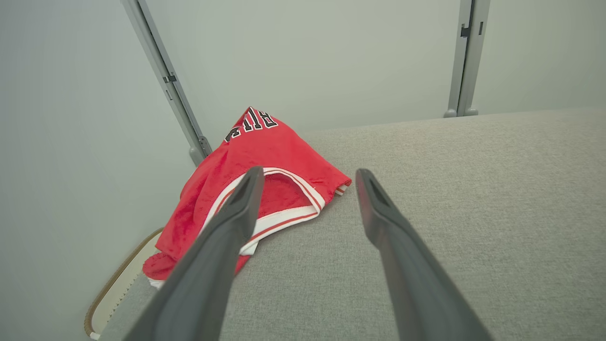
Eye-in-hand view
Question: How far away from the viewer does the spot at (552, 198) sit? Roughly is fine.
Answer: 0.24 meters

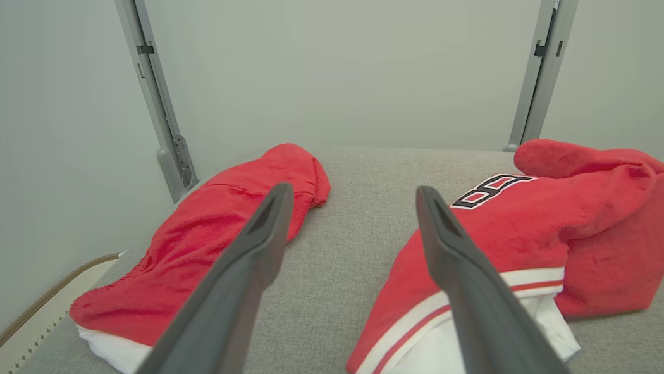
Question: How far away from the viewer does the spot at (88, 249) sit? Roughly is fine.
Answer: 0.63 meters

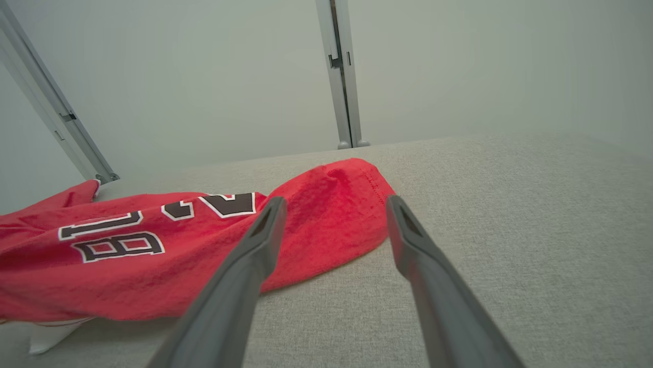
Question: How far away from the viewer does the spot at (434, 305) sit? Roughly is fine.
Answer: 0.06 meters

